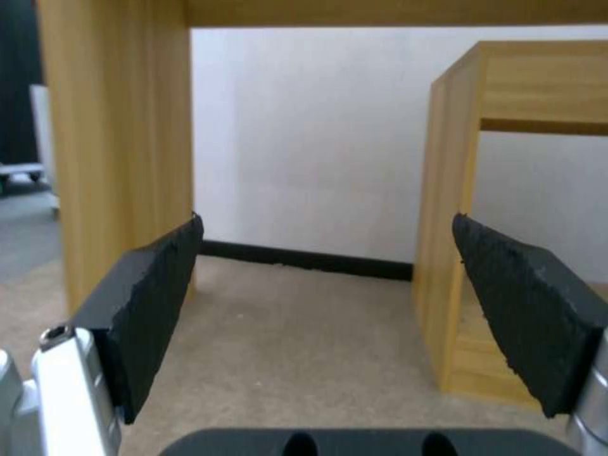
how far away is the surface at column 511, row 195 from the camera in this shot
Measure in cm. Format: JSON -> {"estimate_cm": 95.2}
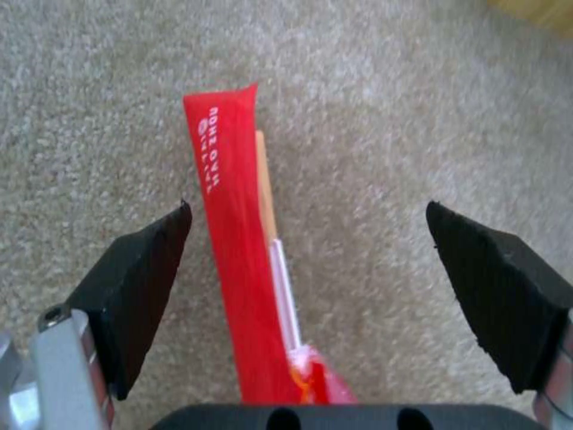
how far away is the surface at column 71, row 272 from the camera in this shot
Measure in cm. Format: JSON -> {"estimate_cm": 13.1}
